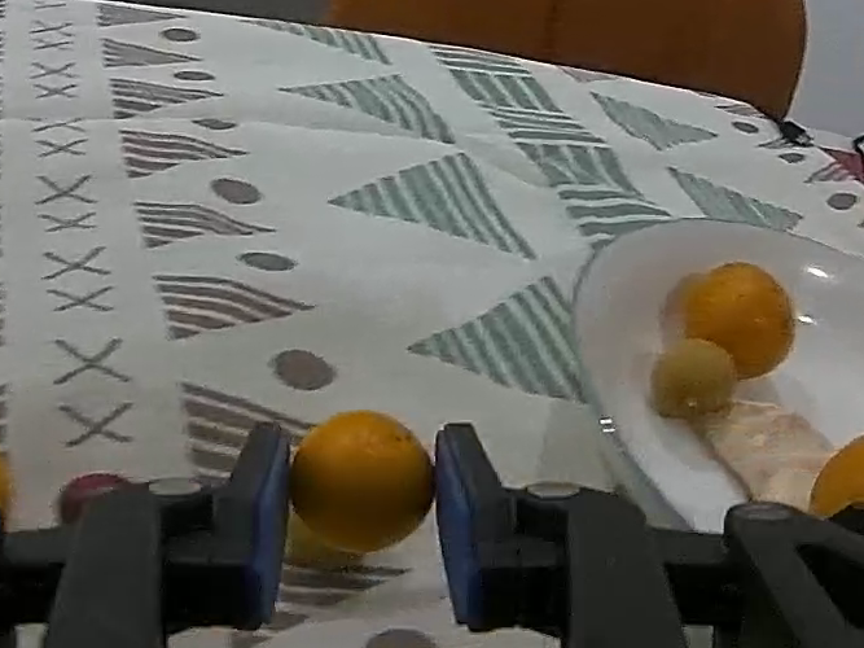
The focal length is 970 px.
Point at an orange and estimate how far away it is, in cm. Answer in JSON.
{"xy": [359, 472], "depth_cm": 14.4}
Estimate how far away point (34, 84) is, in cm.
37.9
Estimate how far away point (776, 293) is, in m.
0.309
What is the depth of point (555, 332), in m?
0.322
